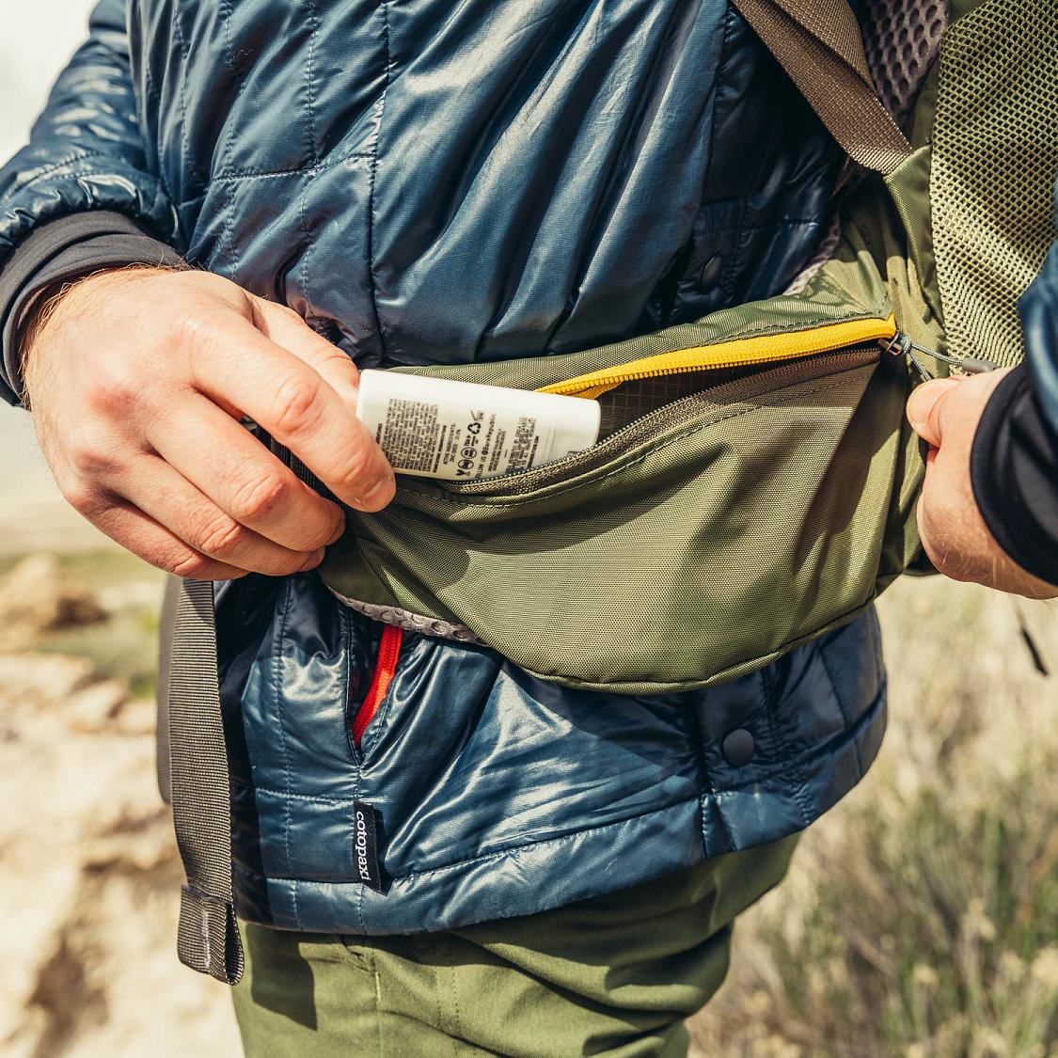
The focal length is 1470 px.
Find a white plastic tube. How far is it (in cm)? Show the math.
Location: (471, 425)
Edge pixels: (356, 413), (598, 436)
Span in the image = √((598 − 356)² + (436 − 413)²) = 243 px
True span ≈ 10.0 cm
Distance from the camera = focal length × true span / span in the image = 1470 × 10.0 / 243 = 60.5 cm
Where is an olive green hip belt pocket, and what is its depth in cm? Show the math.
Location: (663, 511)
Edge pixels: (358, 608), (900, 431)
Span in the image = √((900 − 358)² + (608 − 431)²) = 570 px
True span ≈ 24.1 cm
Distance from the camera = focal length × true span / span in the image = 1470 × 24.1 / 570 = 62.2 cm
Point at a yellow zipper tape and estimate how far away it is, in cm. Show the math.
Location: (730, 355)
Edge pixels: (540, 389), (895, 323)
Span in the image = √((895 − 540)² + (389 − 323)²) = 361 px
True span ≈ 15.1 cm
Distance from the camera = focal length × true span / span in the image = 1470 × 15.1 / 361 = 61.5 cm
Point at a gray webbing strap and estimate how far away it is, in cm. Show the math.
Location: (201, 787)
Edge pixels: (188, 581), (217, 978)
Span in the image = √((217 − 188)² + (978 − 581)²) = 398 px
True span ≈ 18.5 cm
Distance from the camera = focal length × true span / span in the image = 1470 × 18.5 / 398 = 68.3 cm
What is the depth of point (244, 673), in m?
0.69
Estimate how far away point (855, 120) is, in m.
0.62
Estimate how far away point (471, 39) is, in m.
0.59
